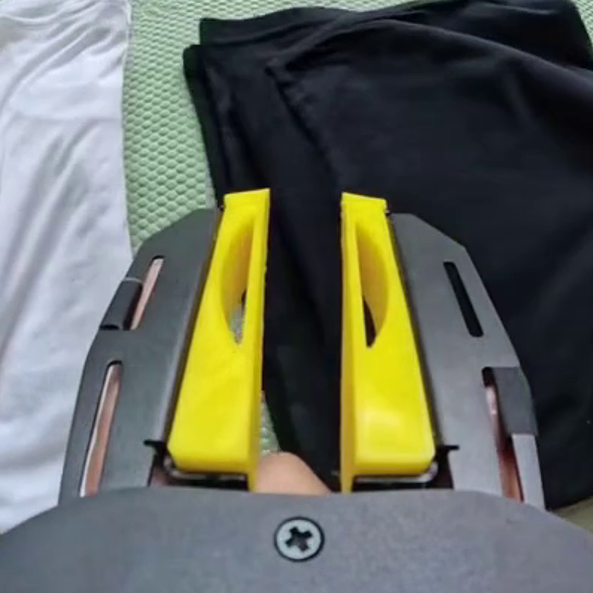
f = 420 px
Range to the point at x=90, y=23?
23 centimetres
Looking at this photo, what's the depth of the point at x=416, y=121?
25 centimetres
Find the distance between the point at x=446, y=48 and the camera.
24 centimetres
What is the true 3D distance from the point at x=51, y=335 to the point at x=149, y=435?
21 centimetres
Say how far the point at x=429, y=149 is from the point at x=97, y=67.
22 centimetres
From the camera, how far is the point at x=429, y=149?
24 centimetres
